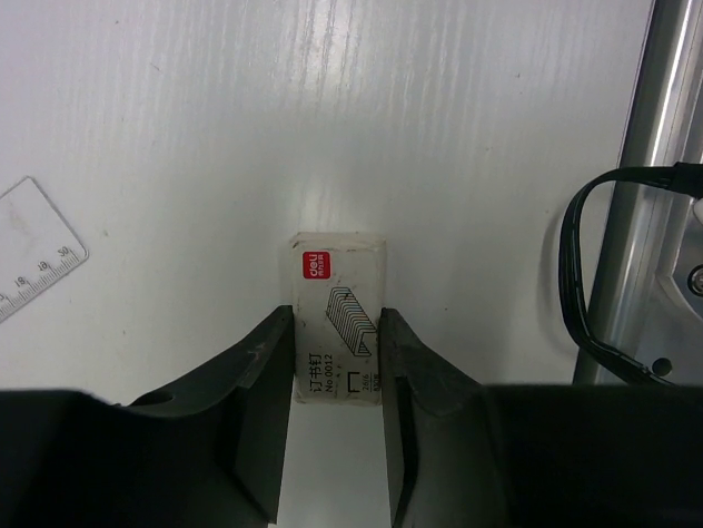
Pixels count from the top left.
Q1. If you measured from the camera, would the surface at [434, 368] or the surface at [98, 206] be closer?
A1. surface at [434, 368]

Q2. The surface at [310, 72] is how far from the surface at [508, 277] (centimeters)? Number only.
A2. 9.3

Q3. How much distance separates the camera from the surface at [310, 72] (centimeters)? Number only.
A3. 13.7

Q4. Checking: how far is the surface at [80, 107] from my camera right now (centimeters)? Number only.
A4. 14.0

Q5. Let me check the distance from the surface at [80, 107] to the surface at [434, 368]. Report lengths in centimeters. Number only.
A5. 13.7

